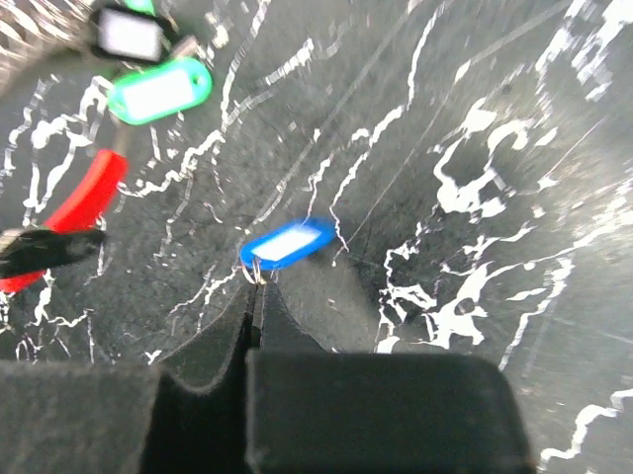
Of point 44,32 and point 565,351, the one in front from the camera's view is point 44,32.
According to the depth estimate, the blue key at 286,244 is 18.0 centimeters from the camera.
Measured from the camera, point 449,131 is 17.4 centimeters away.
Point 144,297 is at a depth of 24.8 centimeters.
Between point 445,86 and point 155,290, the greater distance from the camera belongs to point 155,290.
